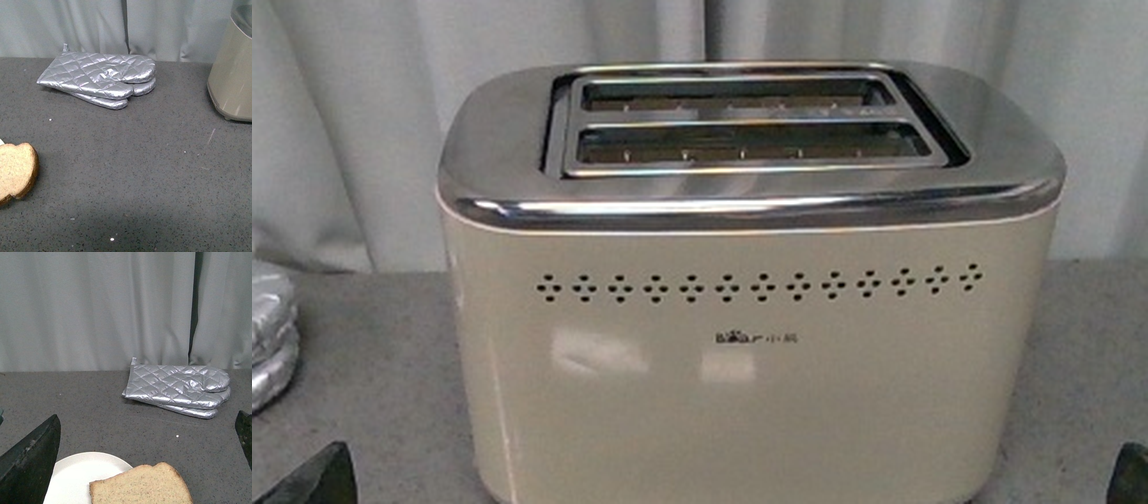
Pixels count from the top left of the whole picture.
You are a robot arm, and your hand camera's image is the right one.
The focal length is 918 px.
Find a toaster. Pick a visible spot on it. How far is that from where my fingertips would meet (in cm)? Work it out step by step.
Where the fingertips would meet: pixel (711, 467), depth ≈ 10.0 cm
Toaster: pixel (748, 309), depth ≈ 35.1 cm
Forward = object depth - fingertip depth = 35.1 - 10.0 = 25.1 cm
Right of the fingertips ≈ 3.4 cm
Down from the fingertips ≈ -0.4 cm
Total distance = sqrt(forward^2 + right^2 + down^2) = sqrt(25.1^2 + 3.4^2 + (-0.4)^2) = 25.3 cm
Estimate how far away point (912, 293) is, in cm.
35.4
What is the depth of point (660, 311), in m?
0.350
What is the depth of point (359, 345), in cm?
56.0
